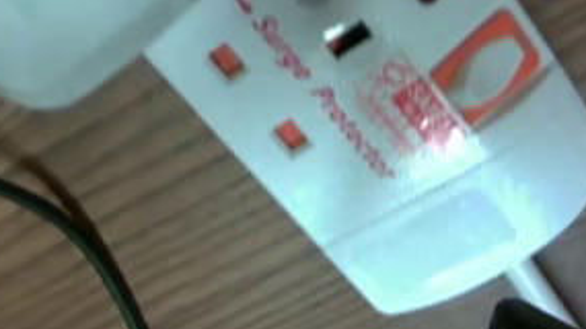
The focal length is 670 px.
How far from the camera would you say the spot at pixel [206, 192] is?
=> About 0.188 meters
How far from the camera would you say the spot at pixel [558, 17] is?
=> About 0.166 meters
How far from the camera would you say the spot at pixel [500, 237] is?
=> About 0.165 meters
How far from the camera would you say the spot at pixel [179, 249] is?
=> About 0.198 meters
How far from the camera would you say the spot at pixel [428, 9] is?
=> About 0.136 meters
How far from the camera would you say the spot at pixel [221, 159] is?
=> About 0.182 meters
